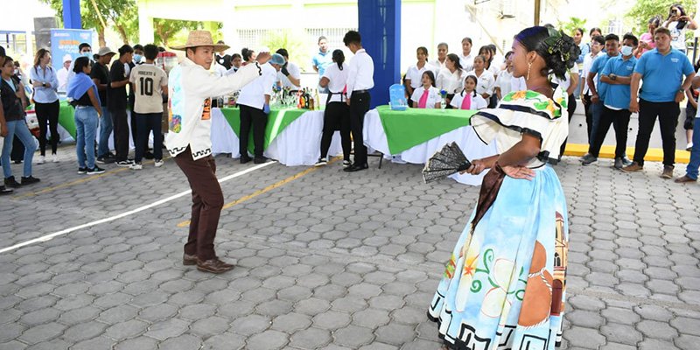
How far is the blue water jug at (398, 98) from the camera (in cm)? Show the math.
Edges: (398, 83), (398, 110)
Real span: about 35.7 cm
Apparent span = 110 - 83 = 27 px
Focal length: about 610 px
Distance = focal length * real span / apparent span = 610 * 35.7 / 27 = 806.6 cm
